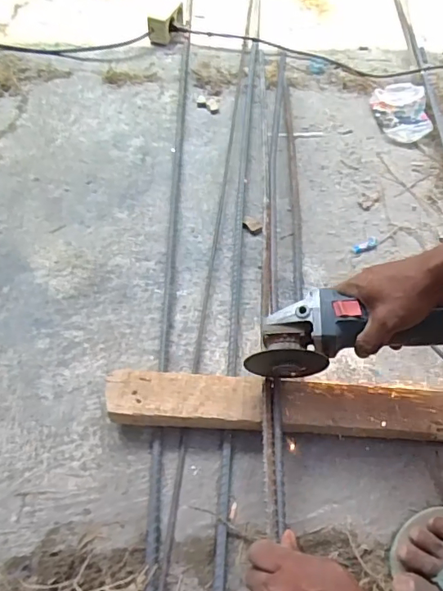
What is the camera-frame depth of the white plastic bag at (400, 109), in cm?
101.8
